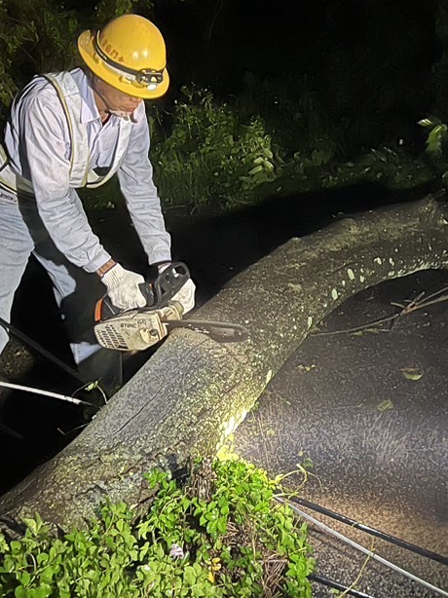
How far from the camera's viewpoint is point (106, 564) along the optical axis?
2806mm

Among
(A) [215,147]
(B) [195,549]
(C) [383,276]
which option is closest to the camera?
(B) [195,549]

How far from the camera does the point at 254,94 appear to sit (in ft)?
32.6

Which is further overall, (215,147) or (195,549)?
(215,147)

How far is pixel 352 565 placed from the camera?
12.3 feet

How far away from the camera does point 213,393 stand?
3.56m

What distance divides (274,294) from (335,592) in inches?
58.1

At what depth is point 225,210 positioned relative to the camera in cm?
858

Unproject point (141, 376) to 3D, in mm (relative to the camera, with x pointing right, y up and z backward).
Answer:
(-358, -328, -3554)

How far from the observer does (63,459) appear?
321 cm

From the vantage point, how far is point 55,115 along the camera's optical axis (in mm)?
3684

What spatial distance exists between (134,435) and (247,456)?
1299mm

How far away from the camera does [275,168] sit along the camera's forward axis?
9.03 meters

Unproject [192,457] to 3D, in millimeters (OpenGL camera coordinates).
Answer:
(-130, -641, -3380)

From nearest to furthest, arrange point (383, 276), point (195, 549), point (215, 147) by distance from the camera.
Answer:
point (195, 549), point (383, 276), point (215, 147)

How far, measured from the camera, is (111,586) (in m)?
2.76

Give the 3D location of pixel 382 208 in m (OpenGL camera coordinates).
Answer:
(1.05, 0.61, -5.32)

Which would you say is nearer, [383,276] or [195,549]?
[195,549]

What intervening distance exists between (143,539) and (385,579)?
4.02ft

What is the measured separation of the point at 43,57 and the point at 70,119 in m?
5.33

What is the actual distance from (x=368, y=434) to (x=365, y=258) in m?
1.03

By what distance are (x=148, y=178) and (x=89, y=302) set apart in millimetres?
875
